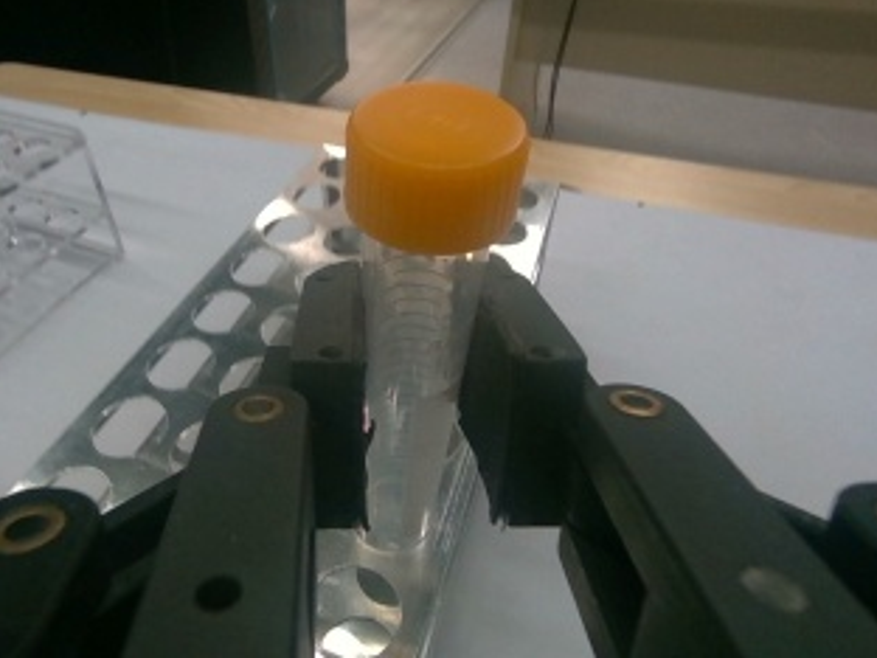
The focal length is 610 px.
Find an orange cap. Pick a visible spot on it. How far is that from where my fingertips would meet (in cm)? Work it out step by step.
Where the fingertips would meet: at (415, 367), depth ≈ 11.2 cm
Orange cap: at (437, 133), depth ≈ 6.3 cm
Forward = object depth − fingertip depth = 6.3 − 11.2 = -4.9 cm
Right of the fingertips ≈ -0.2 cm
Down from the fingertips ≈ -2.8 cm
Straight-line distance = √(forward² + right² + down²) = √((-4.9)² + (-0.2)² + (-2.8)²) = 5.6 cm
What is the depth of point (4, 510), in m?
0.06
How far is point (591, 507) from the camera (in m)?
0.08
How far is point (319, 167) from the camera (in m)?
0.25
